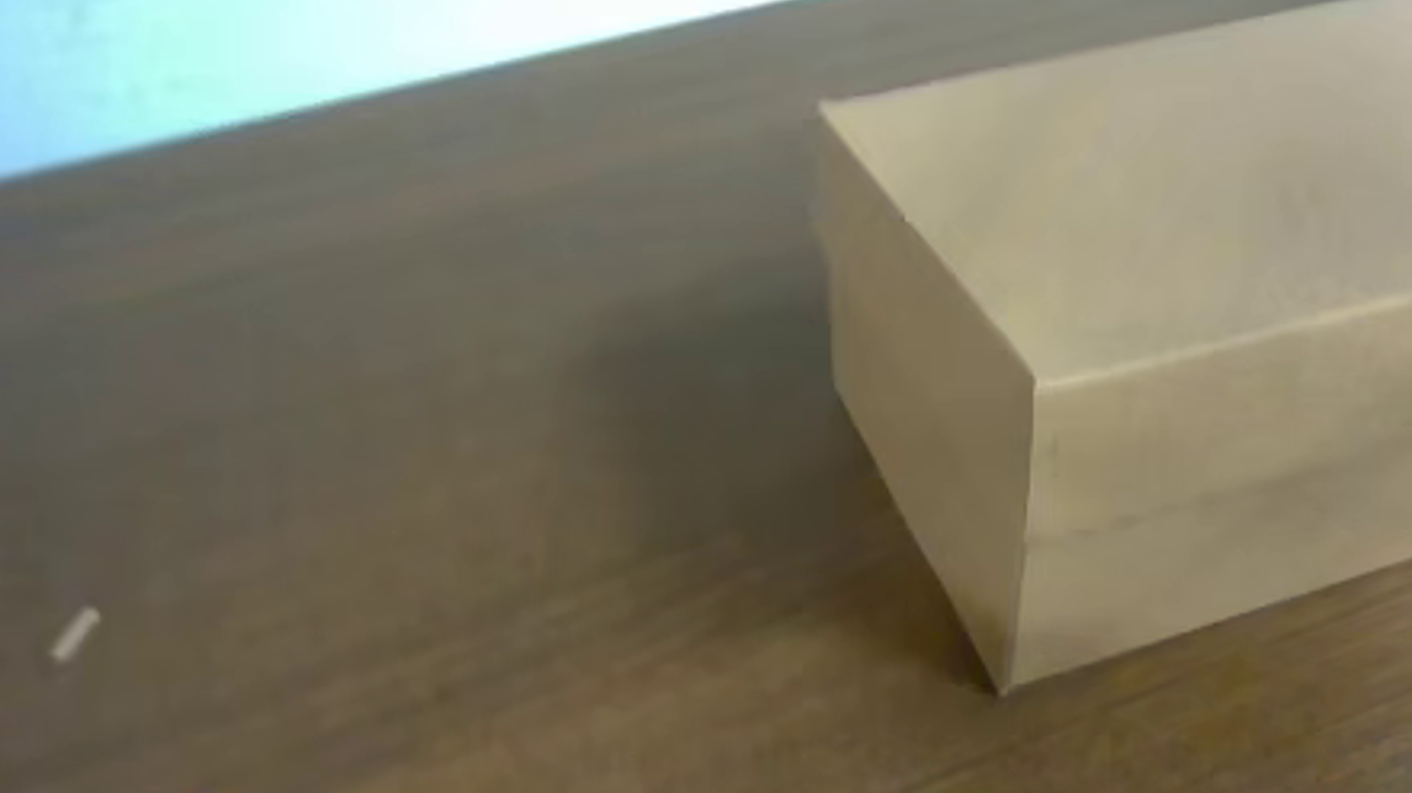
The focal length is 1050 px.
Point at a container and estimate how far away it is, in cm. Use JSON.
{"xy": [1285, 296], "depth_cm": 20.7}
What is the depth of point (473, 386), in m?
0.372
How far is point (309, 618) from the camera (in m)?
0.301
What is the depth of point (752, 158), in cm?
47.5
